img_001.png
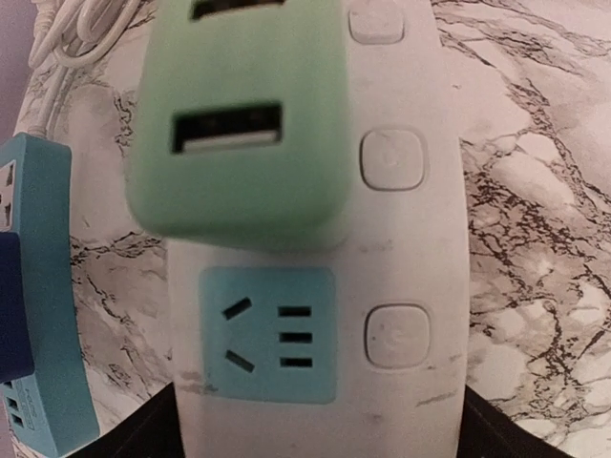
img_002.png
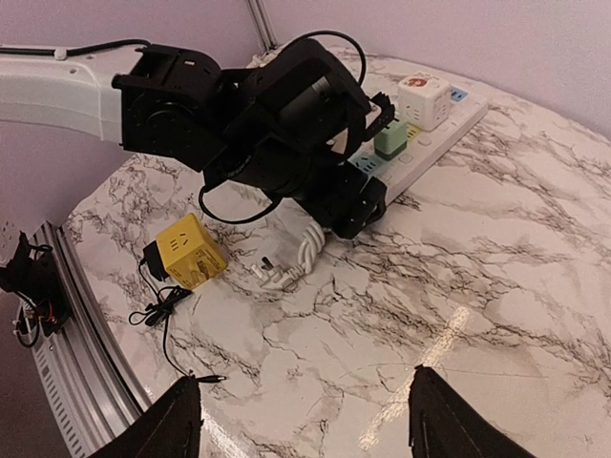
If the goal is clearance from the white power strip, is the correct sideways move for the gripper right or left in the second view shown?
Left.

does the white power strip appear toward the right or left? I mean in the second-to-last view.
Right.

